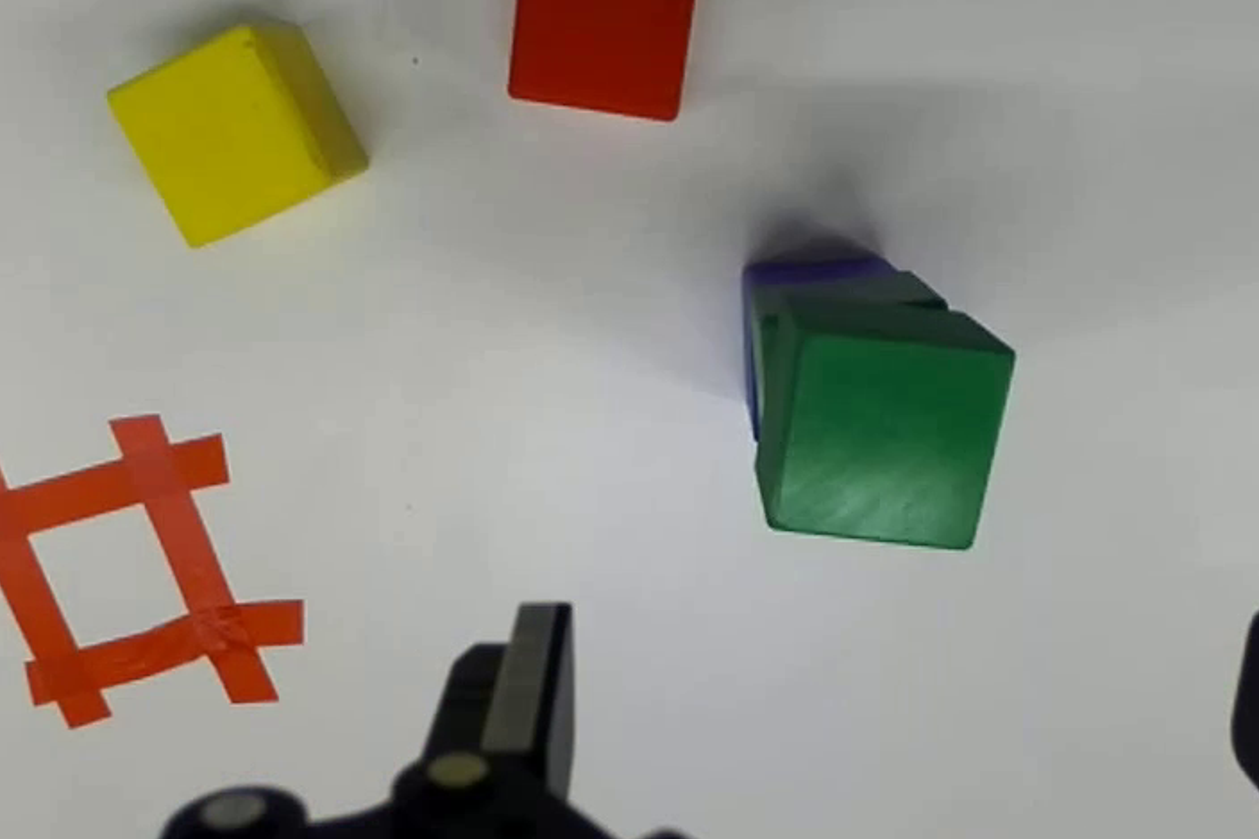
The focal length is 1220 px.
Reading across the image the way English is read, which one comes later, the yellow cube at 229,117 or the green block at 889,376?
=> the green block
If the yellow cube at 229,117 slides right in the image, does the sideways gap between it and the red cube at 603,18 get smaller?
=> yes
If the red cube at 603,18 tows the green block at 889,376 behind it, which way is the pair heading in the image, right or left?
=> left
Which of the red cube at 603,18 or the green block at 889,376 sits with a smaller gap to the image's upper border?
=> the red cube
